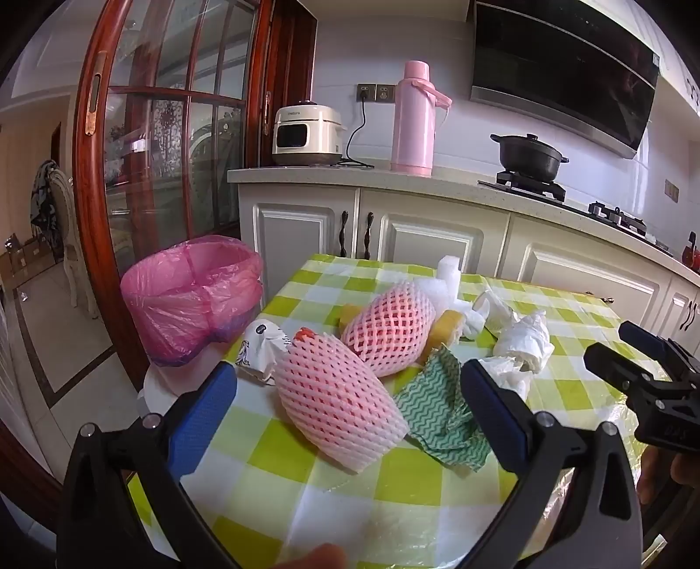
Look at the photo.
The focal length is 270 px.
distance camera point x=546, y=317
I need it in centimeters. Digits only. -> 41.8
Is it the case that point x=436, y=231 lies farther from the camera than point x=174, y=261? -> yes
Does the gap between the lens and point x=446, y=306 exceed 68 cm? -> no
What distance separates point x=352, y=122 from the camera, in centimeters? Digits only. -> 105.4
